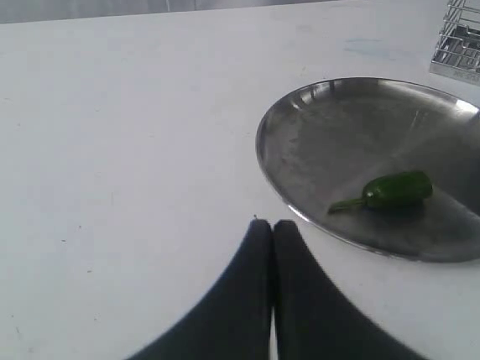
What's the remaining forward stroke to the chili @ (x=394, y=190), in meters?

0.191 m.

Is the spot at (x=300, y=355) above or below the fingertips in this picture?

Below.

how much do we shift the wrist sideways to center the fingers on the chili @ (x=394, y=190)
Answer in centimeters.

9.9 cm right.

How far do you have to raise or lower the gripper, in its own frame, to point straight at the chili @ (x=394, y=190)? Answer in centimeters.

8.0 cm down.

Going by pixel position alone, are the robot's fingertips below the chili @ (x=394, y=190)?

Yes.

